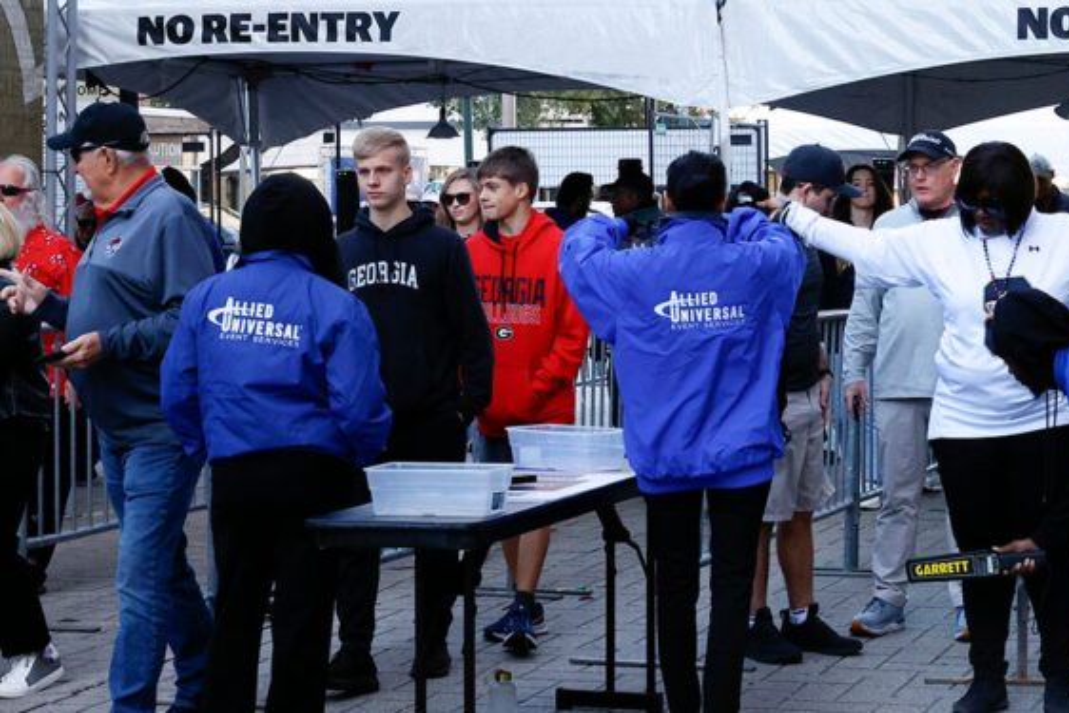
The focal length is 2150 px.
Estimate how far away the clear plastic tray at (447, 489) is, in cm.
583.2
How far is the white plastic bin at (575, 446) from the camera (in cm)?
698.8
